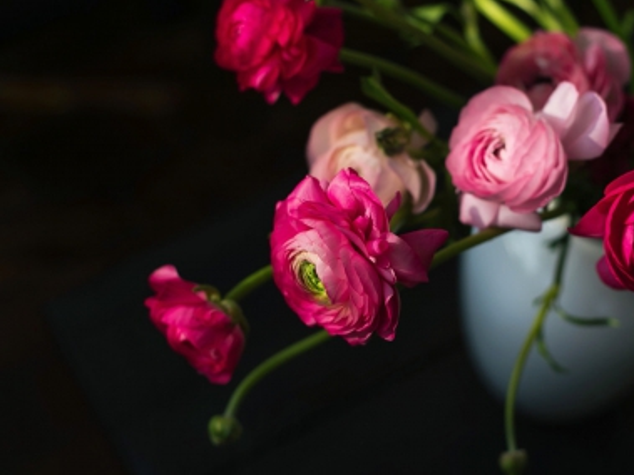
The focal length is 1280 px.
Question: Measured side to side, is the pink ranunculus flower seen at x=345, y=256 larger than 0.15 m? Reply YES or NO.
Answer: NO

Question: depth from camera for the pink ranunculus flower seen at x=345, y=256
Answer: The pink ranunculus flower seen at x=345, y=256 sits about 0.525 m away.

